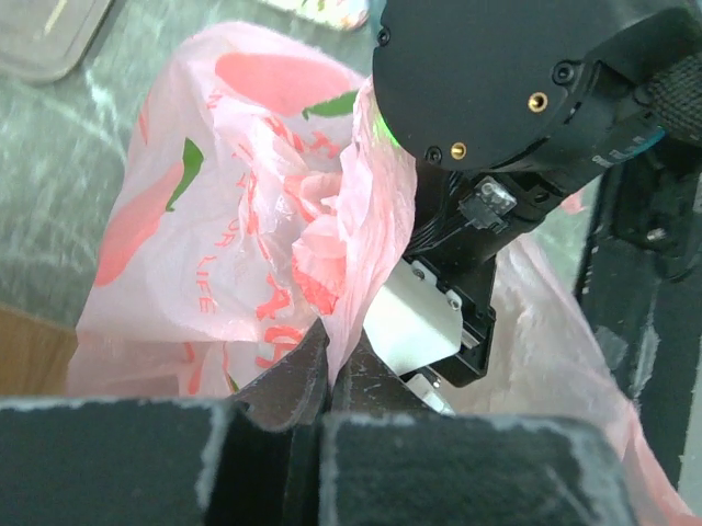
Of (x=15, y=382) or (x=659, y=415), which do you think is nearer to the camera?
(x=15, y=382)

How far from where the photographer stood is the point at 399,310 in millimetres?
151

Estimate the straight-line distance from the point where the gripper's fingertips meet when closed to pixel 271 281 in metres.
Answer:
0.031

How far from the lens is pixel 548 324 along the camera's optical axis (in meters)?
0.373

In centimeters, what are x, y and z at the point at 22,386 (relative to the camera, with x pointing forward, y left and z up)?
(34.2, 23.7, -8.9)

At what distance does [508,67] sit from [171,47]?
38.3 cm

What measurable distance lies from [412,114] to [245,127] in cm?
8.5

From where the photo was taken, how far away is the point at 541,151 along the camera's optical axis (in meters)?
0.115

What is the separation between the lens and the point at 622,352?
395 millimetres

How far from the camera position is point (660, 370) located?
1.293 ft

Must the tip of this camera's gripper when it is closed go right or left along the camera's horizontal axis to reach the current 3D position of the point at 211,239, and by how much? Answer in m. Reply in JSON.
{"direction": "left", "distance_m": 0.049}

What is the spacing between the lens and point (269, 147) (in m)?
0.179

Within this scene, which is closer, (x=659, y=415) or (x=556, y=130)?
(x=556, y=130)

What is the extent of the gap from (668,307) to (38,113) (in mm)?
557

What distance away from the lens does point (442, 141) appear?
0.394 ft

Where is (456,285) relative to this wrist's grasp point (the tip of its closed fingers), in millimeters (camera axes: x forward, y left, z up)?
(54, -49, 9)

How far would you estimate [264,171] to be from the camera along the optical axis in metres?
0.176

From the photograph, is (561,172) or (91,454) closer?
(91,454)

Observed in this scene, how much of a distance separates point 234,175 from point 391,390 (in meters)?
0.124

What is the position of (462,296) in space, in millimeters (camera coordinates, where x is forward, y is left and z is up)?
(203, -48, -14)

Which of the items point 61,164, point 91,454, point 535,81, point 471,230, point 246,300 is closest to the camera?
point 91,454

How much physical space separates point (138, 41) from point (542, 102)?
407 millimetres

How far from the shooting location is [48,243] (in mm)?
372

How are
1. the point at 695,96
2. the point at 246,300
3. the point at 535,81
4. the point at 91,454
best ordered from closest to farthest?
the point at 91,454 < the point at 535,81 < the point at 695,96 < the point at 246,300

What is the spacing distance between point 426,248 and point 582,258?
0.270 meters

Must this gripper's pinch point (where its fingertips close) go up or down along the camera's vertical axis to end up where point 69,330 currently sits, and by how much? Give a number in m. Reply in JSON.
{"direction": "down", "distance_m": 0.032}

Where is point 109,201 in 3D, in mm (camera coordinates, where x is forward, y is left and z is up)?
(382, 194, 50)
